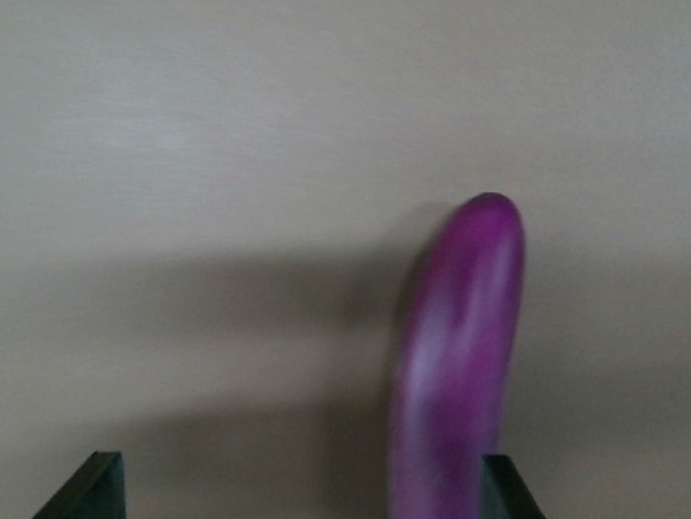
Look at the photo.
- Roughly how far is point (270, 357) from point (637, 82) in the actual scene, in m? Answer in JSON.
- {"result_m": 0.185}
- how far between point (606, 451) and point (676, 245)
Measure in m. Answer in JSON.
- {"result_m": 0.092}
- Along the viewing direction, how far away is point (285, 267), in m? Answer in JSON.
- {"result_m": 0.228}
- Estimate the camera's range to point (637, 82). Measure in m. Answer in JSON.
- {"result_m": 0.244}
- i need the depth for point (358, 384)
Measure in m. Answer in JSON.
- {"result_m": 0.237}
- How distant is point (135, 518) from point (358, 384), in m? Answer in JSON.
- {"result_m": 0.098}
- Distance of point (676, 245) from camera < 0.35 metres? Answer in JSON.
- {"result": true}
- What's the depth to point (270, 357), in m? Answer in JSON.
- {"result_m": 0.230}
